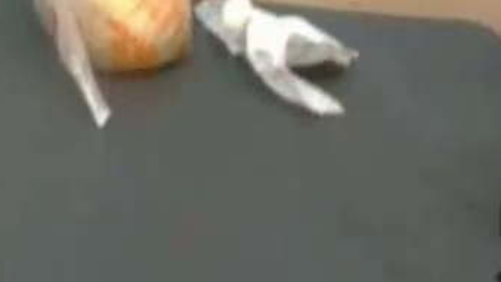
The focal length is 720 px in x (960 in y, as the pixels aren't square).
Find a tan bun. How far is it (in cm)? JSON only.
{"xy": [133, 18], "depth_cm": 39.0}
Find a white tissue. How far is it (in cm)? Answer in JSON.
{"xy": [275, 43], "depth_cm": 42.2}
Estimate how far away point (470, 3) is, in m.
0.699
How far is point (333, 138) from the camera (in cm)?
38.8
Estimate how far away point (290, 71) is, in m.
0.447
